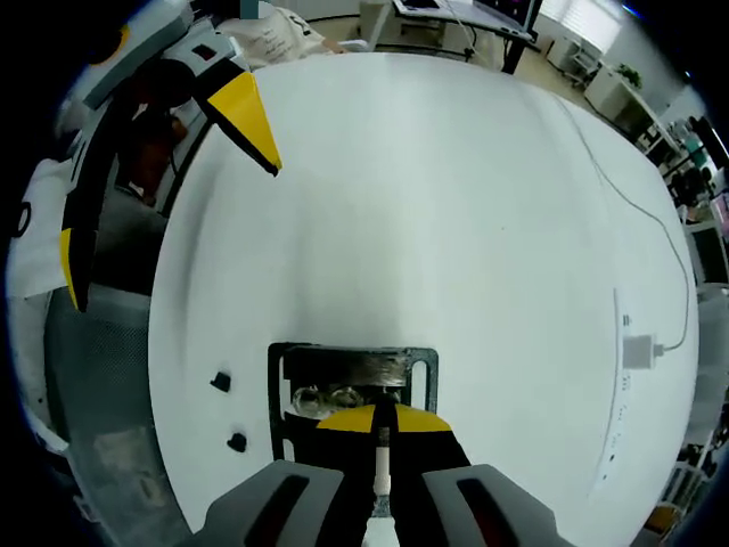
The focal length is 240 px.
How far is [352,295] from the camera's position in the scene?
0.198m

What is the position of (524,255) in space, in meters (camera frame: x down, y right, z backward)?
(-0.033, 0.148, -0.206)

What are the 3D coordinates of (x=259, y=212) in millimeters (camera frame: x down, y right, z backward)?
(-78, -116, -215)

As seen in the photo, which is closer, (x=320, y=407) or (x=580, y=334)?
(x=320, y=407)

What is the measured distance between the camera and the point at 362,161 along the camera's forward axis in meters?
0.226

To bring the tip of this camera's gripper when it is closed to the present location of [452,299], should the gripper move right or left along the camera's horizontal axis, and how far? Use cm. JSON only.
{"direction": "right", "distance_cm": 6.2}

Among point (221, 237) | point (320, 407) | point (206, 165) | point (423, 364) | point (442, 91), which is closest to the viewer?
point (320, 407)

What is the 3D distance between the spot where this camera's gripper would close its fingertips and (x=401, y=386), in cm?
1.9

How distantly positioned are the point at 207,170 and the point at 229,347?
0.750ft

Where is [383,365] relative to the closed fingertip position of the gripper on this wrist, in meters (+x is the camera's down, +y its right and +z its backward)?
(-0.017, 0.001, -0.014)

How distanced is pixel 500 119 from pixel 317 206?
11.35 inches

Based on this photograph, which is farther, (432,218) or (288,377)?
(432,218)

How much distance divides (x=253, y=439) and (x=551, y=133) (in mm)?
558

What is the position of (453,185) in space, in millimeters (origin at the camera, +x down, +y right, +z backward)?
(-106, 80, -220)

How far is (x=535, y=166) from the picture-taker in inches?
9.06

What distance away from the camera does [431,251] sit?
20.6 centimetres

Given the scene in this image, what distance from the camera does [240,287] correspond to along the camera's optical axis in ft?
0.656

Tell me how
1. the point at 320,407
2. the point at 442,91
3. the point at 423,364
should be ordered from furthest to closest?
the point at 442,91
the point at 423,364
the point at 320,407

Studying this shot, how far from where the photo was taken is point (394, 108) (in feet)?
0.807

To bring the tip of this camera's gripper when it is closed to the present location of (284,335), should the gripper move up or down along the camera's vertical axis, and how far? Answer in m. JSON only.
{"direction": "up", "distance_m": 0.023}

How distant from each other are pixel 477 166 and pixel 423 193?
80 mm

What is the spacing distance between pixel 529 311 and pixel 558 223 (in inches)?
4.72

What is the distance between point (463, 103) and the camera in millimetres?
252

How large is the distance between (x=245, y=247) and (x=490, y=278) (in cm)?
23.1

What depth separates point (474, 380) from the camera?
0.184 m

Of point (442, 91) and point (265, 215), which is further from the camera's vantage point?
point (442, 91)

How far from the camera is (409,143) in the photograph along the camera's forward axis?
0.232 metres
